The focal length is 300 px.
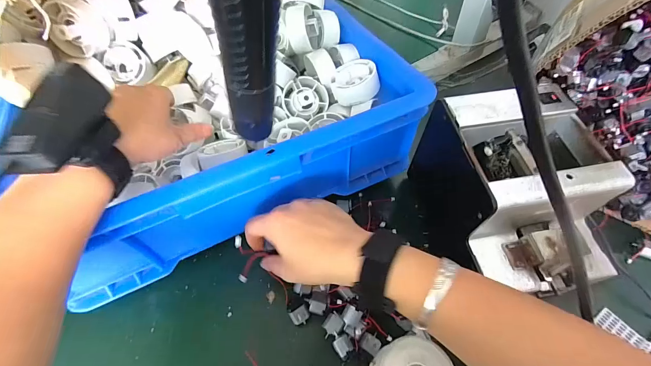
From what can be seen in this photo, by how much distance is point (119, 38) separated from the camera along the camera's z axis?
35.2 cm

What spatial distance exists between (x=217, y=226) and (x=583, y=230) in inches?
14.46

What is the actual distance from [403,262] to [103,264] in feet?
0.935

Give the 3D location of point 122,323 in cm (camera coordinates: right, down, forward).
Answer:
(-20.5, 14.2, 30.6)

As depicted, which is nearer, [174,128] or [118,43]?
[174,128]

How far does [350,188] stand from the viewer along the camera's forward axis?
0.363 metres

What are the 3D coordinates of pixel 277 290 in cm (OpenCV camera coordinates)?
(-5.3, 12.0, 33.8)

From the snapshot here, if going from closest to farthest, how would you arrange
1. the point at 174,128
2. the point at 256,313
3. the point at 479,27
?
1. the point at 174,128
2. the point at 256,313
3. the point at 479,27

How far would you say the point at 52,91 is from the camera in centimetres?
17.4

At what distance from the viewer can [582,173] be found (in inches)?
9.72

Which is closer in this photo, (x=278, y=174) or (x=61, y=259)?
(x=61, y=259)

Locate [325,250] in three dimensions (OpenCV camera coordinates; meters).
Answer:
(0.000, 0.052, 0.231)

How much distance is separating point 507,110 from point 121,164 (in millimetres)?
329

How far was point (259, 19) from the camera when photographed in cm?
16.6

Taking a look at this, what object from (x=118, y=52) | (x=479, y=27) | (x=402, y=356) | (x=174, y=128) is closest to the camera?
(x=402, y=356)

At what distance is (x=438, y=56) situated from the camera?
0.531m

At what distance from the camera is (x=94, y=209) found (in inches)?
8.05

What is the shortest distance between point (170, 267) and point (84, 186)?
14.7 centimetres

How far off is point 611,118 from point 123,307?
2.070 feet

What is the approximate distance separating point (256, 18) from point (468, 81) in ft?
1.507

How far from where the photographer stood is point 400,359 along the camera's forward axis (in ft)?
0.821

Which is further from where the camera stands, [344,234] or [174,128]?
[174,128]

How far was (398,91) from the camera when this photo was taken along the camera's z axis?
0.323 meters
